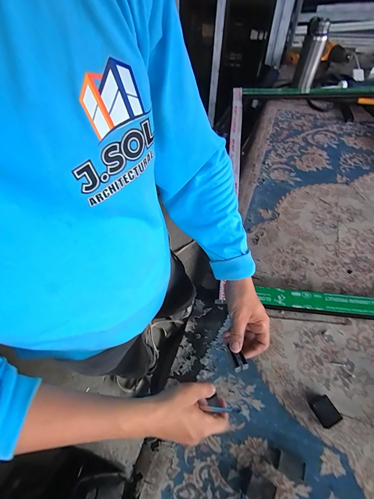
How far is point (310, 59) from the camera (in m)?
0.959
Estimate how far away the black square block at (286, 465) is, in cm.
39.8
